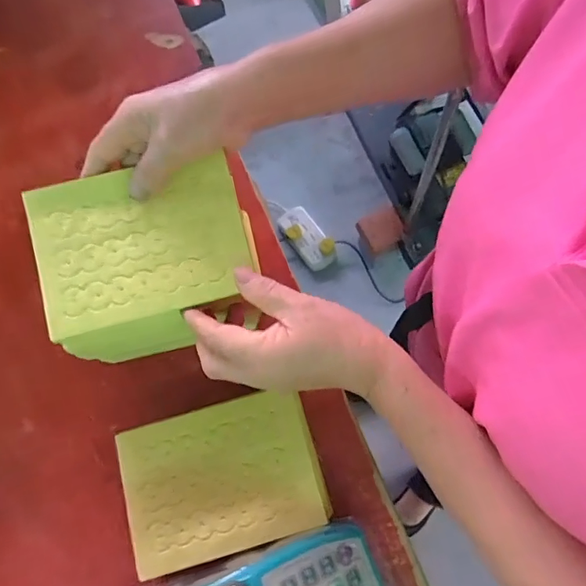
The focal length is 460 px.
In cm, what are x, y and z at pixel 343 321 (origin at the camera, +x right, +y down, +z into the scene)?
(3.5, 2.0, 31.6)

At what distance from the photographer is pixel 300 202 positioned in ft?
4.697

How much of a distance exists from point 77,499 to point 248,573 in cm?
18.9

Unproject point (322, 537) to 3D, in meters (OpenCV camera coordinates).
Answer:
(0.023, 0.190, 0.358)

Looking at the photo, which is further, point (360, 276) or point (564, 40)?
point (360, 276)

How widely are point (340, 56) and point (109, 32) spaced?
13.27 inches

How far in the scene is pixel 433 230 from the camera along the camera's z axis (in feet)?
3.650

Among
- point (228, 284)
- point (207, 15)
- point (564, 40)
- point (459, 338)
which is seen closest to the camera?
point (564, 40)

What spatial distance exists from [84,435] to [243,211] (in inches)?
10.44

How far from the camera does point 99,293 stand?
0.351 m

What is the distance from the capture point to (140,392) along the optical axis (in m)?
0.442

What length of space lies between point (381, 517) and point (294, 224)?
108.8 cm

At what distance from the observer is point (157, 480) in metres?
0.393

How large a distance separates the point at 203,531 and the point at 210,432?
0.257 feet

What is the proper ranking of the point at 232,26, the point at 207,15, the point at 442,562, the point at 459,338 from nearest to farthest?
the point at 459,338 < the point at 442,562 < the point at 207,15 < the point at 232,26

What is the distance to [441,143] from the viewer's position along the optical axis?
83.4cm

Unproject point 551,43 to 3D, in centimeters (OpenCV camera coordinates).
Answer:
(13.9, -13.4, 24.9)

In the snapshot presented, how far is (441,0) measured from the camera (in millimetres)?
350

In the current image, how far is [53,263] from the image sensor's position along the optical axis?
0.353 m

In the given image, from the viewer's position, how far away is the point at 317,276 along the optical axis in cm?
136.5

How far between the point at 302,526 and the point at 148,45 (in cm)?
54.3

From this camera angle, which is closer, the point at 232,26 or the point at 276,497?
the point at 276,497

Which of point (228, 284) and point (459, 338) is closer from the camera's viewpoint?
point (459, 338)
